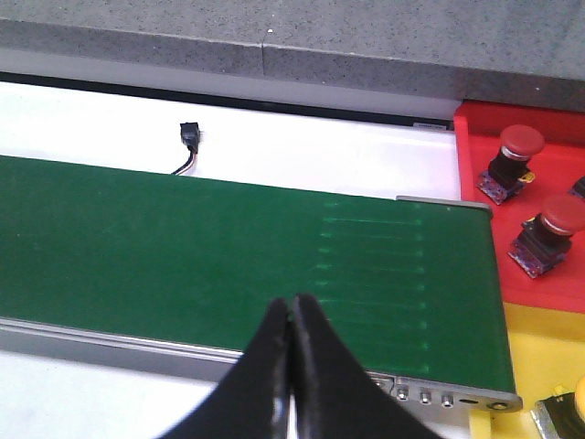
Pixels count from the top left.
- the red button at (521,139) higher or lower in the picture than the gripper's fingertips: higher
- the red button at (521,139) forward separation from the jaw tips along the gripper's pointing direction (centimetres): 31
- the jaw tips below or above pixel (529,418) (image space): above
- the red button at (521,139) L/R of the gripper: right
